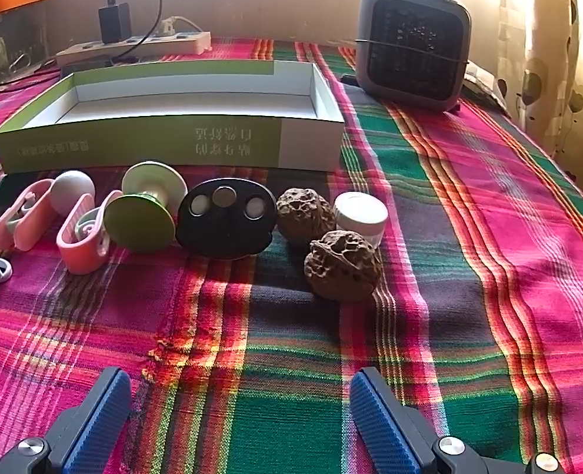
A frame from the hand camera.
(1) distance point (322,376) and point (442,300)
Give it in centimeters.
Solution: 6.9 cm
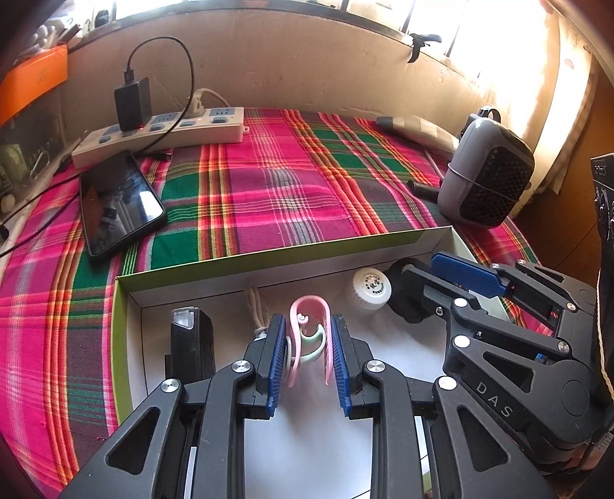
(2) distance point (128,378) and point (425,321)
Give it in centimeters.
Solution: 18.8 cm
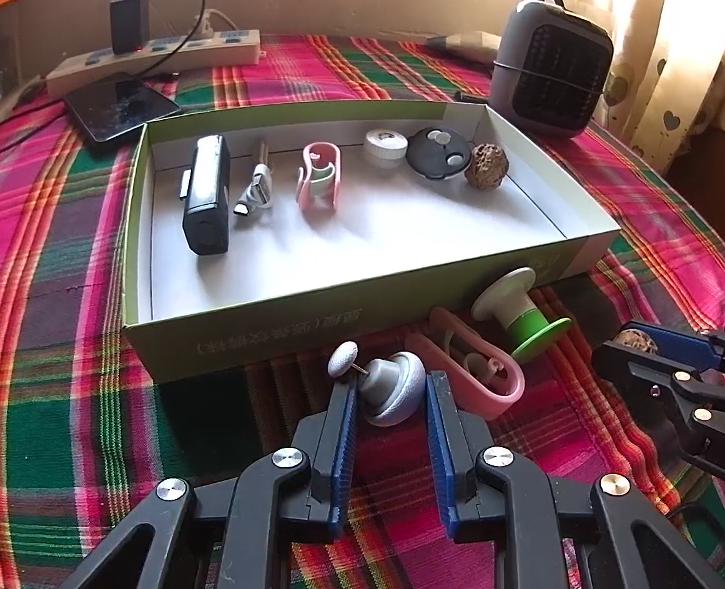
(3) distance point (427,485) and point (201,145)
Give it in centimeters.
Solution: 19.1 cm
